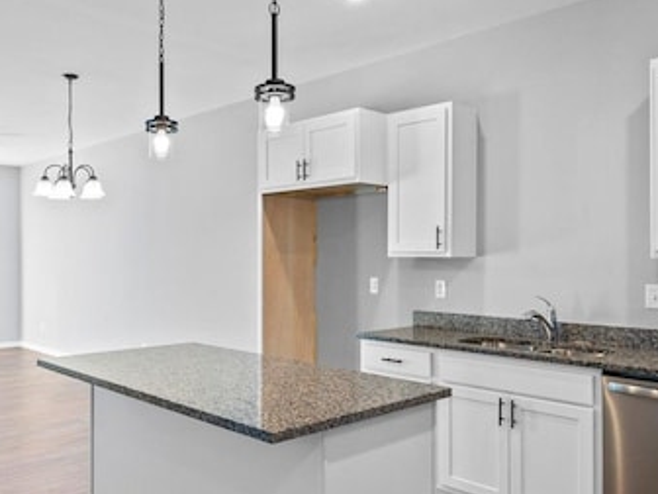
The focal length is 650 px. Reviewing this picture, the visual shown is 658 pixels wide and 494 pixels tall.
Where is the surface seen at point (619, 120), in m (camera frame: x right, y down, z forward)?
(1.44, -0.64, 3.48)

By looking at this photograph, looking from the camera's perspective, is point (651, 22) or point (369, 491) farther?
point (651, 22)

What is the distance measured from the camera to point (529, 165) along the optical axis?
12.5ft

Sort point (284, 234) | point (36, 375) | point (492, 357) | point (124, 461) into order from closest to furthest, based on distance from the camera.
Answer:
point (124, 461) → point (492, 357) → point (284, 234) → point (36, 375)

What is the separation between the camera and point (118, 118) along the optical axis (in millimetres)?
6140

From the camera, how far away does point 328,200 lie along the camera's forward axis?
4817 mm

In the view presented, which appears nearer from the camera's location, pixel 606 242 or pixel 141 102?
pixel 606 242

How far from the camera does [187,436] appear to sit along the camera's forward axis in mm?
2428

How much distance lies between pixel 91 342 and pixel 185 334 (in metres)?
2.16

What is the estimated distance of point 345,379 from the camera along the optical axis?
241 cm

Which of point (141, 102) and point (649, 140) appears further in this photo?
point (141, 102)

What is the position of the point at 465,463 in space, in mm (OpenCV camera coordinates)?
(685, 1120, 3447)

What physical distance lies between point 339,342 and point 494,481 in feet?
5.60

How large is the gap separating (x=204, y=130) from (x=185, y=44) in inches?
72.8

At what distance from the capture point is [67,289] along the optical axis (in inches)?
318

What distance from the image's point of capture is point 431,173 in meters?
3.85

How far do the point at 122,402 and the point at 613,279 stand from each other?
2.52 meters

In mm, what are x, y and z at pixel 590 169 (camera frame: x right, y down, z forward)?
(1342, -402, 3585)

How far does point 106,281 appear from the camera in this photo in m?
7.31

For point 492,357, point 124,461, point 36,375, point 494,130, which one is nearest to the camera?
point 124,461

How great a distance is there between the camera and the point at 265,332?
4.90 metres

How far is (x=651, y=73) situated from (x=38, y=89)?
4.23 meters

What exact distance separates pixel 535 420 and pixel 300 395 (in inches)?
59.7
